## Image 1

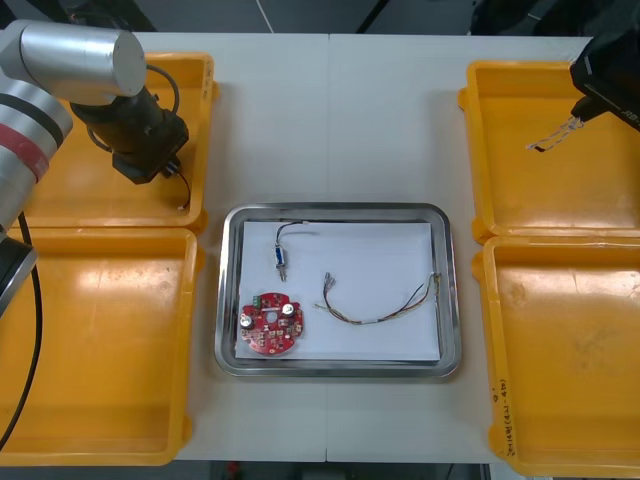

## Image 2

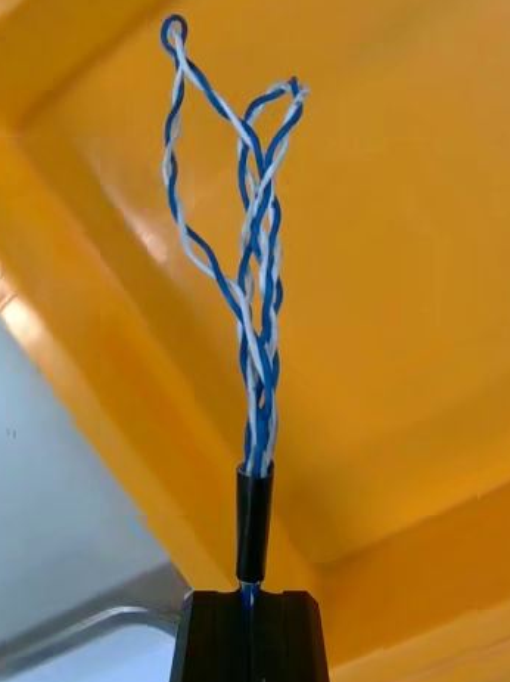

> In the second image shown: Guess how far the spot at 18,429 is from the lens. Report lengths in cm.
That's 31.6 centimetres.
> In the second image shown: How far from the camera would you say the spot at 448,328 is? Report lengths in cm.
Roughly 26.2 centimetres from the viewpoint.
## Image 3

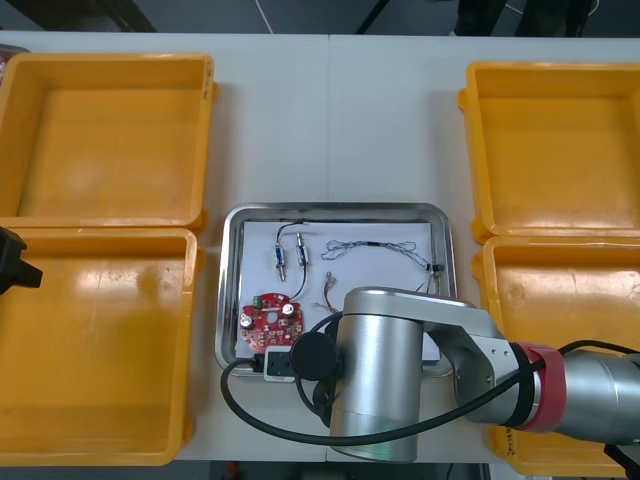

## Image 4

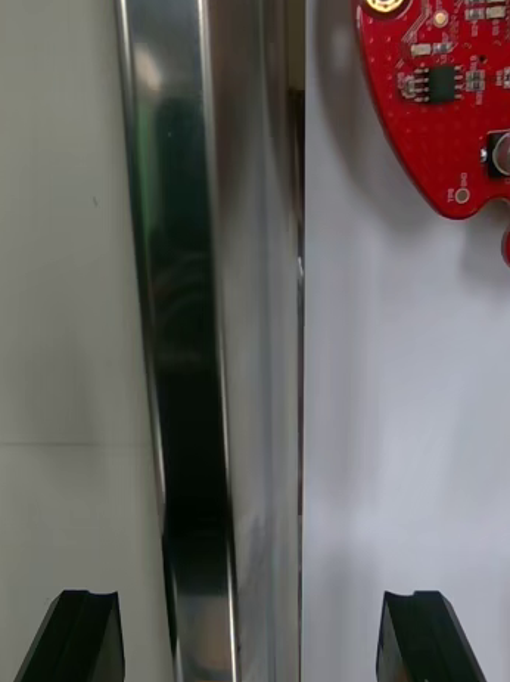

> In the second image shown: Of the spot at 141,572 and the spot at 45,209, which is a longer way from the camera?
The spot at 141,572 is farther.
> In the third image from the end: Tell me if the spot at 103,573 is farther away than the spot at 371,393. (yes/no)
yes
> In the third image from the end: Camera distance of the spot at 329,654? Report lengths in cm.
25.2 centimetres, roughly.
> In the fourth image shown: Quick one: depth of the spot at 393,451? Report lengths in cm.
It's about 11.5 centimetres away.
